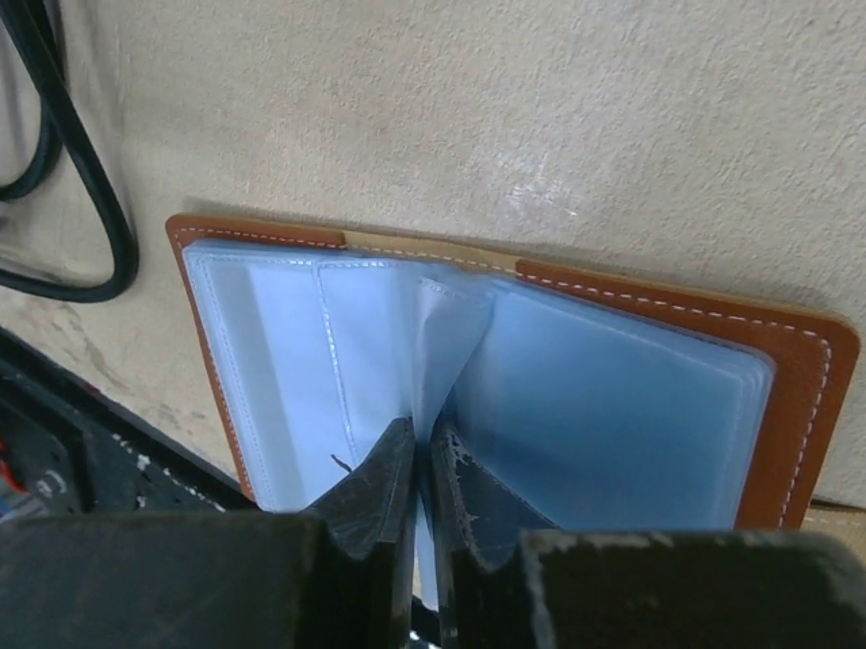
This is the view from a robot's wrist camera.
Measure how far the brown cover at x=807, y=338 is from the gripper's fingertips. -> Distance is 8.6 centimeters.
